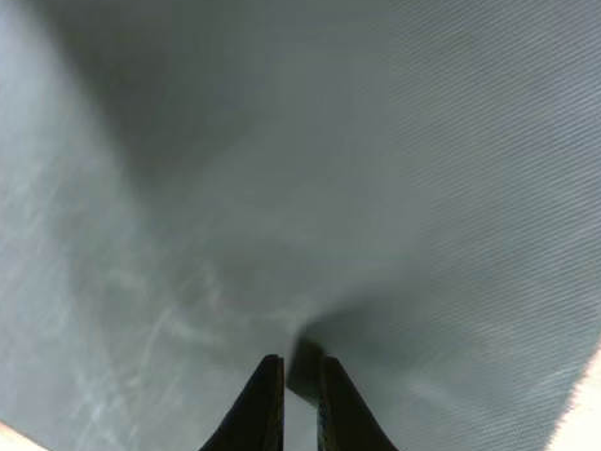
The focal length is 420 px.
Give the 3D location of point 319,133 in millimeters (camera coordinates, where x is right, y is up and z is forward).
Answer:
(4, 20, 91)

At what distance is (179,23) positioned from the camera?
0.096 metres

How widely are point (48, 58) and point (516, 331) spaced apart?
12.5 centimetres

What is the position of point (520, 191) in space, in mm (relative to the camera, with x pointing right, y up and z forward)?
(42, 6, 80)

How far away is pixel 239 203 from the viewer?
96 mm

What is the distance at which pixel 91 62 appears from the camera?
0.101 metres

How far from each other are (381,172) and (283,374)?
0.048 m

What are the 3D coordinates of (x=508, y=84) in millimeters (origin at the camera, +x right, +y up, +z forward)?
(40, 27, 79)

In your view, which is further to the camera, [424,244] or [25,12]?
[25,12]

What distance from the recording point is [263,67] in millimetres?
92

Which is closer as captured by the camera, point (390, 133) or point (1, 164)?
point (390, 133)

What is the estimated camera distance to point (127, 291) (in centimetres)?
10.5

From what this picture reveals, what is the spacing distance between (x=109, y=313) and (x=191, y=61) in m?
0.066

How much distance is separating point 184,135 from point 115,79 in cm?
2.3

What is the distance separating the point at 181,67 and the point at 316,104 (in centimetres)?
3.3

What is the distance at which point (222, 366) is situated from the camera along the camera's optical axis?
101 millimetres

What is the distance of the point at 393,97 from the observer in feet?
0.283

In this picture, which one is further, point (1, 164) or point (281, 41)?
point (1, 164)

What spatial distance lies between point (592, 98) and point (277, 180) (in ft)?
0.207

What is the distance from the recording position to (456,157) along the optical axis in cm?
8.3

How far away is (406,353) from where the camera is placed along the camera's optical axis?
3.50 inches
